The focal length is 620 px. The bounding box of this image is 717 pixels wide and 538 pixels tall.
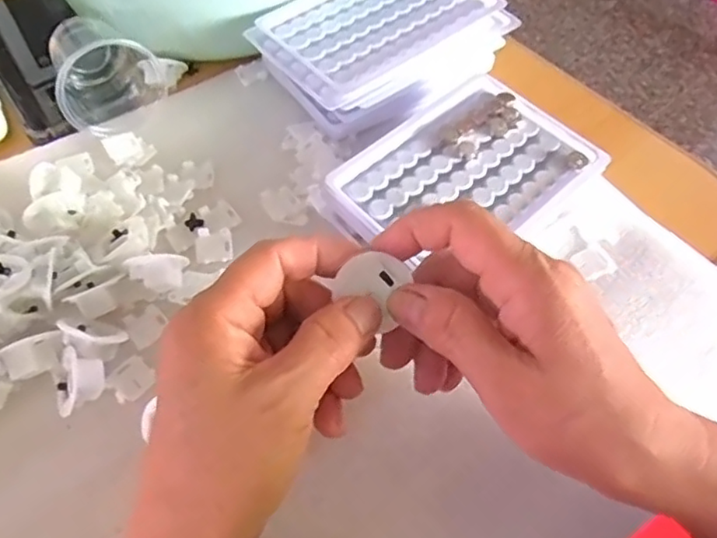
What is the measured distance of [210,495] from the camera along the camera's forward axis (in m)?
0.202

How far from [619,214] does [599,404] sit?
18.3cm

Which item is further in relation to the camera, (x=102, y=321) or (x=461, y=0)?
(x=461, y=0)

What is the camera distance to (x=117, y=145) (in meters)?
0.392

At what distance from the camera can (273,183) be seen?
377 mm

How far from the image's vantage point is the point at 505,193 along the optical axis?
33.6 centimetres

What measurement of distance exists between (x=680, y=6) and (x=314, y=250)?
1.832 meters

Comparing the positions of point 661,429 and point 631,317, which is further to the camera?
point 631,317

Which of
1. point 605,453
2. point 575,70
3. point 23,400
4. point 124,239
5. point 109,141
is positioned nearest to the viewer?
point 605,453

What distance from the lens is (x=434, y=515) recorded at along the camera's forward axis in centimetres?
27.5

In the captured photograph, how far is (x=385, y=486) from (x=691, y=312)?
0.609 feet

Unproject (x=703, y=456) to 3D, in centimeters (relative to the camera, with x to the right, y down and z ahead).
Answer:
(12.1, 6.6, 21.8)

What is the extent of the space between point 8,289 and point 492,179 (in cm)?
25.2

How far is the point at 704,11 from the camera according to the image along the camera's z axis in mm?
1658

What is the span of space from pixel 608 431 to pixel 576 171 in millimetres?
171

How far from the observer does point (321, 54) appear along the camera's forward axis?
373 millimetres

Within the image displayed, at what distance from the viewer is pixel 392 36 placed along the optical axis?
14.93 inches

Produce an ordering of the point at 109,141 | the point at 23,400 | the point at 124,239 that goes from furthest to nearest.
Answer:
the point at 109,141 → the point at 124,239 → the point at 23,400

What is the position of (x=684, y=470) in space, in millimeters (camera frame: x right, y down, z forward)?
(112, 69, 214)

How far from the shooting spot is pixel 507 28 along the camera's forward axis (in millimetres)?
413

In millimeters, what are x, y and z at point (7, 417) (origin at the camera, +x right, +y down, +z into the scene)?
(-167, 71, 296)

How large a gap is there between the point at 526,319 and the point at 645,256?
0.538ft

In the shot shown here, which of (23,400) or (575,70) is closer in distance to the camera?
(23,400)
